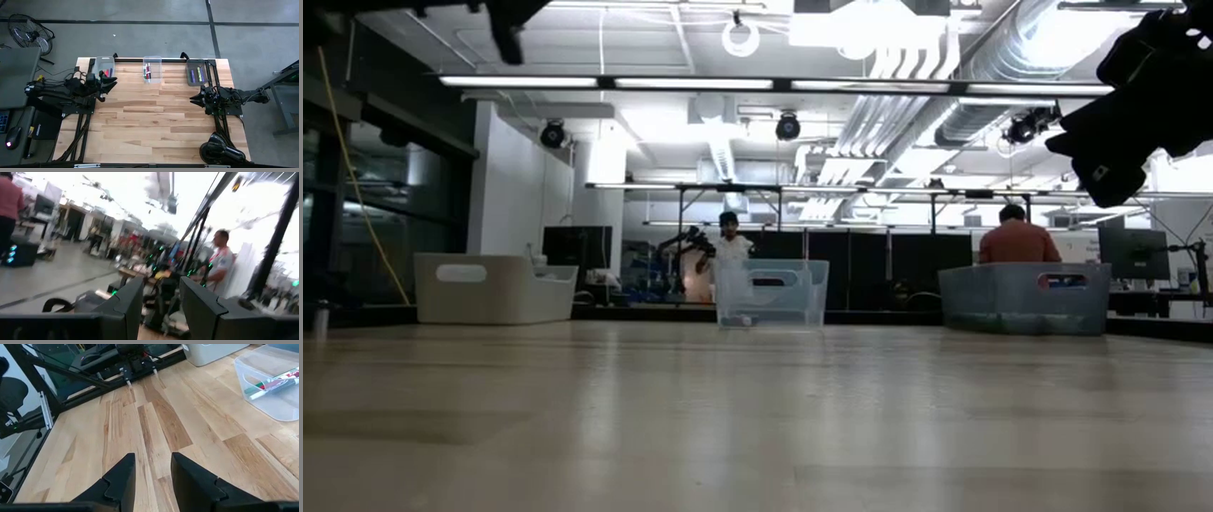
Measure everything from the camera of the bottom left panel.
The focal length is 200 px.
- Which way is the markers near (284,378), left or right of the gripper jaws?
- Right
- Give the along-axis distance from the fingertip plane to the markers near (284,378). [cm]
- ~29.3 cm
